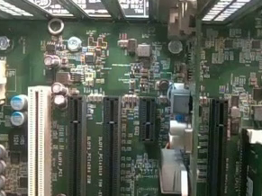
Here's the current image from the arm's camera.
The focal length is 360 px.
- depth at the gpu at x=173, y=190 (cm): 13.4
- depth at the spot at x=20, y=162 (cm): 21.4
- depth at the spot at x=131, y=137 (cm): 21.0
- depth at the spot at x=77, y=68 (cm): 20.9
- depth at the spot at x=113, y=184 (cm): 21.1
